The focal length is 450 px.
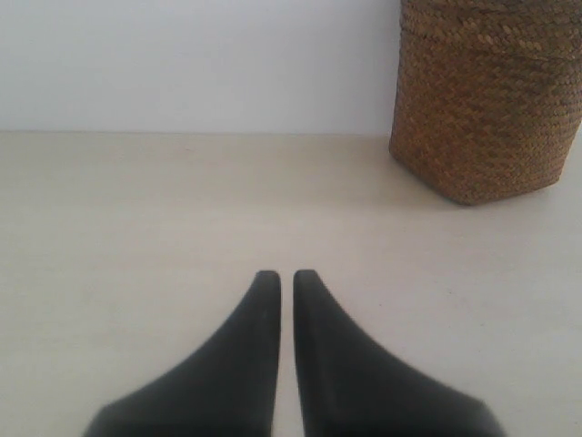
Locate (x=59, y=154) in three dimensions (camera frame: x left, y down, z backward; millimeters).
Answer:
(309, -59, -607)

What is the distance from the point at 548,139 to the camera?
472 millimetres

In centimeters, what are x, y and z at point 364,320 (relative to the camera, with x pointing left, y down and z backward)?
(-6.2, 10.1, -37.2)

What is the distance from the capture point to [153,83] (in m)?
0.630

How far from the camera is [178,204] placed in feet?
1.682

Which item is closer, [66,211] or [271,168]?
[66,211]

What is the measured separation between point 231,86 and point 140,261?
31.0 centimetres

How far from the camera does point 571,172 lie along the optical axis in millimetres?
609

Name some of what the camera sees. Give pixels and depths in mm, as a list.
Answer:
- basket [486,96]: 442 mm

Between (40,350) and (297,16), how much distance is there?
472 mm

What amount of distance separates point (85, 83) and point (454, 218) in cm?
51.7

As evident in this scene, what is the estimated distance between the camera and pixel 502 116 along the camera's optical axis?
17.71 inches

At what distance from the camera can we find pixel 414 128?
0.528 metres

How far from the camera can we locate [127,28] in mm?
589

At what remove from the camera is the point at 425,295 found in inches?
15.80

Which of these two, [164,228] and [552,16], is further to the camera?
[164,228]

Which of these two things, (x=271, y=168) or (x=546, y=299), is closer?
(x=546, y=299)

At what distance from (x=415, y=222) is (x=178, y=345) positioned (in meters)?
0.286
